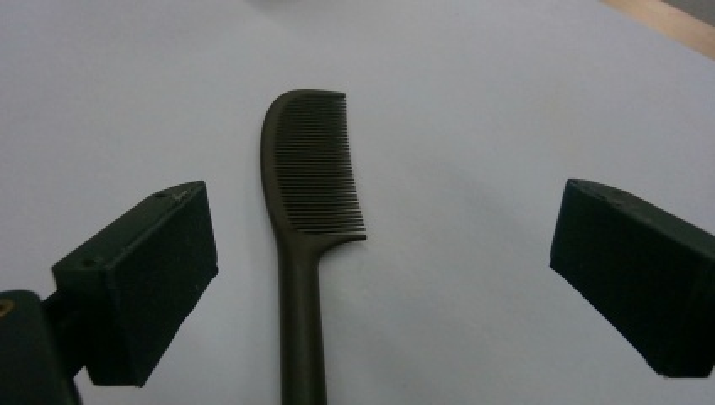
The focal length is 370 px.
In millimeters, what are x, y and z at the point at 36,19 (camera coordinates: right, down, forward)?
(-208, -120, 237)

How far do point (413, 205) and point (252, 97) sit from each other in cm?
12.2

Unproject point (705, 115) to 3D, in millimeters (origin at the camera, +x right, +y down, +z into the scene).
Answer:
(262, -66, 273)

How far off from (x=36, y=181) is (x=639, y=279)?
9.91 inches

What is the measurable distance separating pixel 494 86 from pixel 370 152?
4.43 inches

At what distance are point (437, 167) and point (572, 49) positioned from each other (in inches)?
6.91

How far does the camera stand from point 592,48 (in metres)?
0.30

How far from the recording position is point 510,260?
0.20 metres

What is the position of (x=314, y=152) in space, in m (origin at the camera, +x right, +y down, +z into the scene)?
(-0.024, -0.030, 0.214)

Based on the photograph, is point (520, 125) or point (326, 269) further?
point (520, 125)

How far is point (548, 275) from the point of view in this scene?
19.8 centimetres

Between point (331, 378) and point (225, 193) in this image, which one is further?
point (225, 193)

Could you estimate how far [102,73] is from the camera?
0.22 meters

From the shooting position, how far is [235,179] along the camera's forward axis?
202 millimetres

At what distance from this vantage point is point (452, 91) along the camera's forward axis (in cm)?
25.4

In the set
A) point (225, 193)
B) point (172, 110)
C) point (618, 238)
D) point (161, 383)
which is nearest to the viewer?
point (618, 238)

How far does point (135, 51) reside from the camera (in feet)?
0.77

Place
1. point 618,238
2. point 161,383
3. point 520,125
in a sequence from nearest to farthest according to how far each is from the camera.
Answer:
point 618,238
point 161,383
point 520,125

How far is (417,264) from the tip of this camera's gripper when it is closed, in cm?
8.6

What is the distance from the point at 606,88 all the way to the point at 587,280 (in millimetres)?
255

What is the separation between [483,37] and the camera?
285 millimetres

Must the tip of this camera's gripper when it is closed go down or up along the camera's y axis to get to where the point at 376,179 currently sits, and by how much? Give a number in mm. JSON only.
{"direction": "up", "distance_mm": 22}

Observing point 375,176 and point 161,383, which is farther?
point 375,176

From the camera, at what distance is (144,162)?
0.20m

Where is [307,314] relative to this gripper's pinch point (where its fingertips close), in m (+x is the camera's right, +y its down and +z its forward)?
(-0.031, 0.042, 0.055)

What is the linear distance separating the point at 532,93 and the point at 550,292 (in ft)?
0.48

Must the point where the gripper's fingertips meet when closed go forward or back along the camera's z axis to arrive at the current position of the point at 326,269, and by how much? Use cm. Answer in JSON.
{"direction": "forward", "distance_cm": 7.3}
